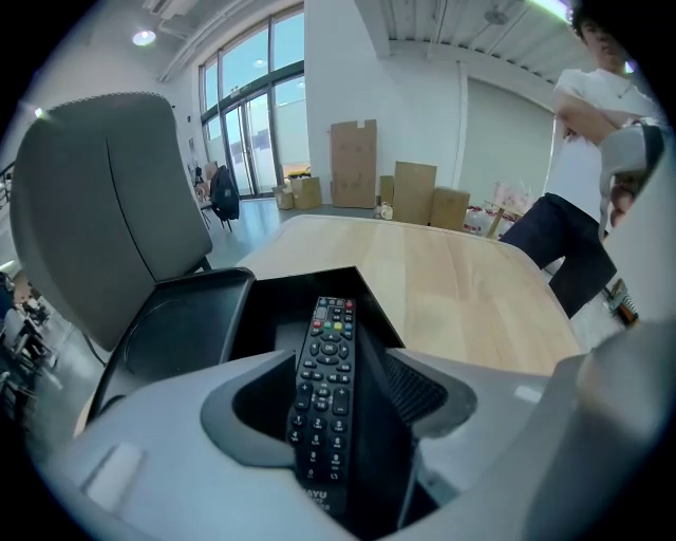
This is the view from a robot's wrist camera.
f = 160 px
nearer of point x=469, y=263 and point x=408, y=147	point x=469, y=263
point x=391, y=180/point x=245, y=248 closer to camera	point x=245, y=248
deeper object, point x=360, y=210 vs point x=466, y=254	point x=360, y=210
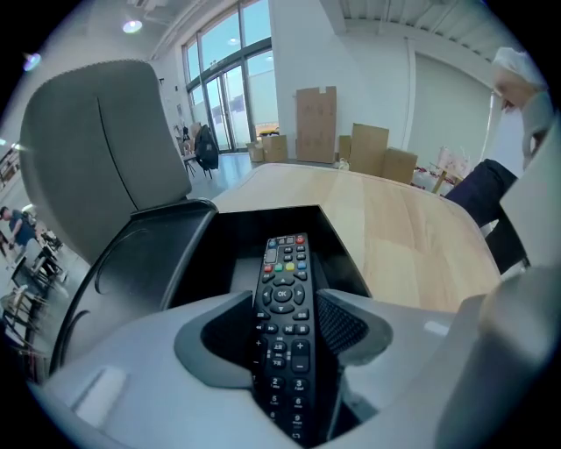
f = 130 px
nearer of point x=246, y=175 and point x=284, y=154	point x=246, y=175
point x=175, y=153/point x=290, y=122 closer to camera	point x=175, y=153
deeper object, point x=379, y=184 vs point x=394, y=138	point x=394, y=138
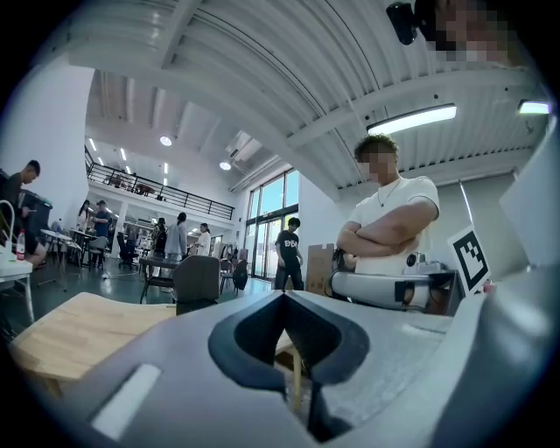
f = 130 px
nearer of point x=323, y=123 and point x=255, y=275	point x=323, y=123
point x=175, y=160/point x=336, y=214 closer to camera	point x=336, y=214
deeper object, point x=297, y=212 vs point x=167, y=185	point x=167, y=185
